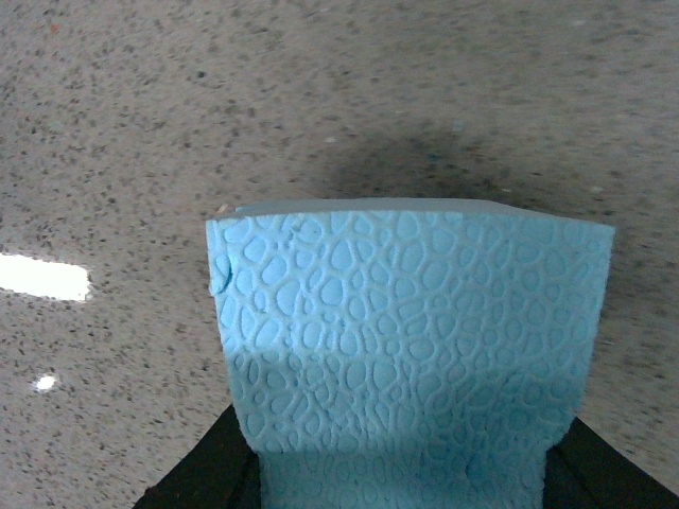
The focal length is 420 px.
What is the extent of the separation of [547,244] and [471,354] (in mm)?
19

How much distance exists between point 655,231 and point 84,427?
229 mm

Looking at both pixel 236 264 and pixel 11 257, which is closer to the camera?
pixel 236 264

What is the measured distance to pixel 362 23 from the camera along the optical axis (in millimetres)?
141

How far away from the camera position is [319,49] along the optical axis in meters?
0.14

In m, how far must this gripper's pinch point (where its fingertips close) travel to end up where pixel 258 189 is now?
0.08

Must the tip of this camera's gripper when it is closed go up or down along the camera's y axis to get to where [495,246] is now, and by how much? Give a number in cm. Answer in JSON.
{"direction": "up", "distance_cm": 2.4}

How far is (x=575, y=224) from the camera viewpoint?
60mm

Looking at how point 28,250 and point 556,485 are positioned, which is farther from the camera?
point 28,250

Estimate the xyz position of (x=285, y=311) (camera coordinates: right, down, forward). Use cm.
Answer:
(-0.8, 0.8, 6.2)

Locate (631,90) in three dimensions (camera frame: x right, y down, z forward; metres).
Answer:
(0.091, -0.053, 0.131)

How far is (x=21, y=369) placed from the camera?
18.0 centimetres

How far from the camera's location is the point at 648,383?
0.459 feet

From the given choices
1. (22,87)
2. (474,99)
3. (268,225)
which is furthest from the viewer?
(22,87)

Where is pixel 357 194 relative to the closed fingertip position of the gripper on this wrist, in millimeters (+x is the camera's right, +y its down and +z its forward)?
(-2, -45, 47)

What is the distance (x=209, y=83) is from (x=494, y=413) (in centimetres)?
14.2

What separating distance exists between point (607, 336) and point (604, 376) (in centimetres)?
1.4

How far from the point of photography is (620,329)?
139 millimetres

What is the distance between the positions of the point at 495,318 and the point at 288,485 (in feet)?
0.14

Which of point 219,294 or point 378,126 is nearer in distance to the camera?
point 219,294

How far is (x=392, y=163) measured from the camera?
145 mm

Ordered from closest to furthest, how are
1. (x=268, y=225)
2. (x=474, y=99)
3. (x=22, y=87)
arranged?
(x=268, y=225)
(x=474, y=99)
(x=22, y=87)

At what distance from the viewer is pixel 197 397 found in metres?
0.17

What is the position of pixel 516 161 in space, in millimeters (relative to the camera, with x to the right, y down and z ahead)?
(58, -32, 139)

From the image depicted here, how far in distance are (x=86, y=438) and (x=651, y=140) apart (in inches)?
9.45

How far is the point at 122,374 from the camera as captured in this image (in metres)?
0.17

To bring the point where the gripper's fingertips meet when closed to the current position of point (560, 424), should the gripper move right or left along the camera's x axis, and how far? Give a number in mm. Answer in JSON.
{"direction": "right", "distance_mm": 28}
